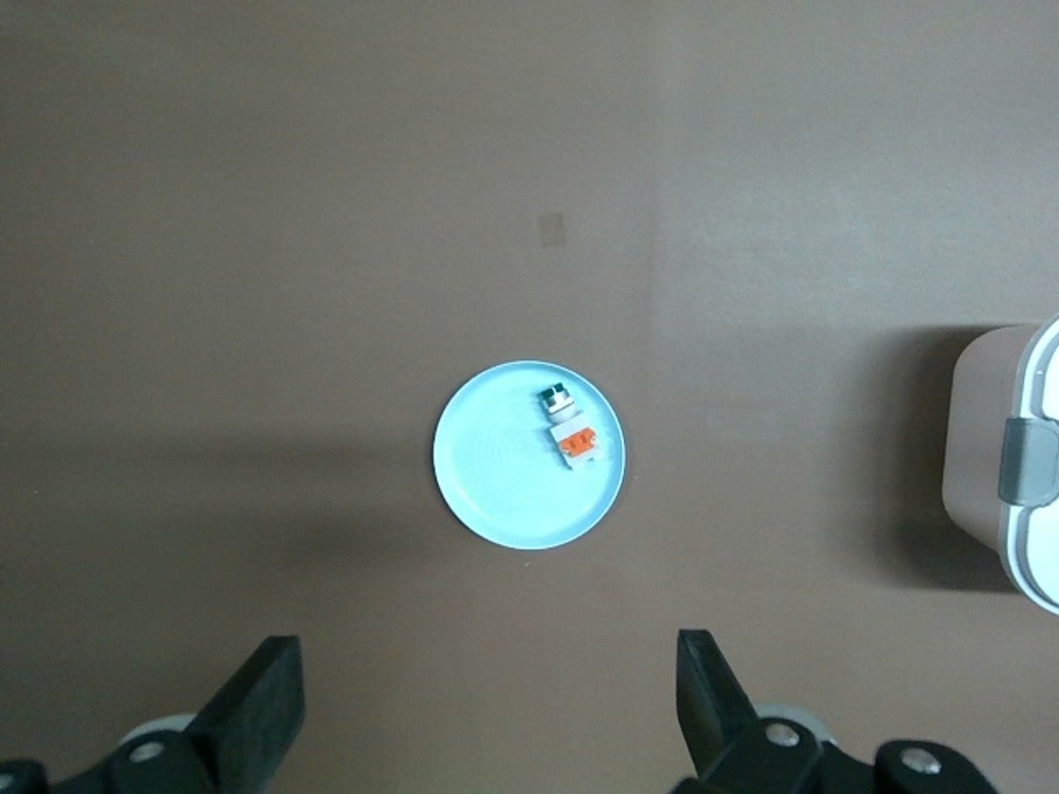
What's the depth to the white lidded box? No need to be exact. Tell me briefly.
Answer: In this image, the depth of the white lidded box is roughly 47 centimeters.
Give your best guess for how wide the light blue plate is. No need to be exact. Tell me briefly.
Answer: The light blue plate is approximately 19 centimeters in width.
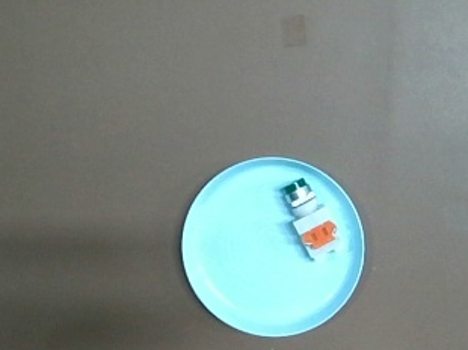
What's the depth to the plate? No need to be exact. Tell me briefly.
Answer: In this image, the depth of the plate is roughly 60 centimeters.
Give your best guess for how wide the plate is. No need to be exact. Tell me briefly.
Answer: The plate is approximately 18 centimeters in width.
